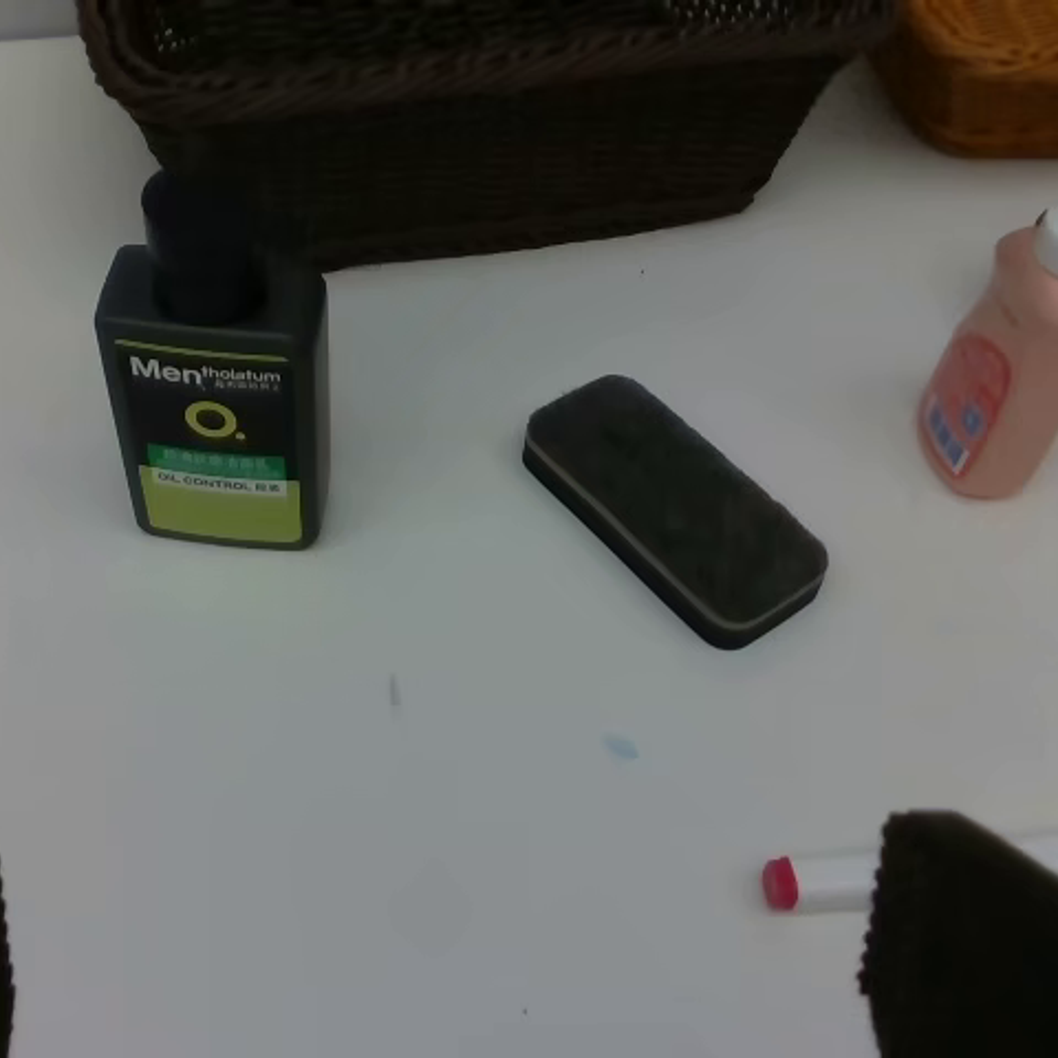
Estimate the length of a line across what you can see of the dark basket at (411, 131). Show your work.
True size ≈ 26.0 cm
Edges: (144, 134), (794, 134)
Size in the image = 794 − 144 = 650 px
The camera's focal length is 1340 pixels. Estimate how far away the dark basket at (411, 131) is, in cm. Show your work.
Depth = focal length × true size / size in the image = 1340 × 26.0 / 650 = 53.6 cm
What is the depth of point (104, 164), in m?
0.597
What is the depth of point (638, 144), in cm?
52.8
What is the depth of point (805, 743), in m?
0.416
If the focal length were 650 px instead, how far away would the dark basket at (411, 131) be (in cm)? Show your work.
Depth = focal length × true size / size in the image = 650 × 26.0 / 650 = 26.0 cm
